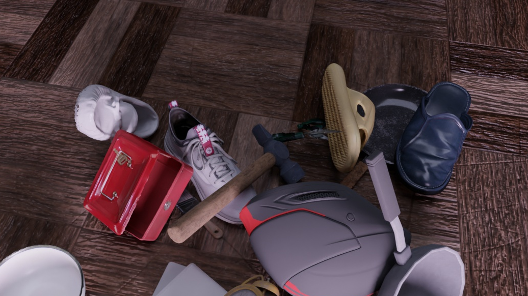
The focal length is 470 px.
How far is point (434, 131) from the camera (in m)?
0.822
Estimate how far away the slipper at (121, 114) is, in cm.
85.5
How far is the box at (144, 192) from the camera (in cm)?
81.0
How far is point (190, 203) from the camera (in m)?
0.851
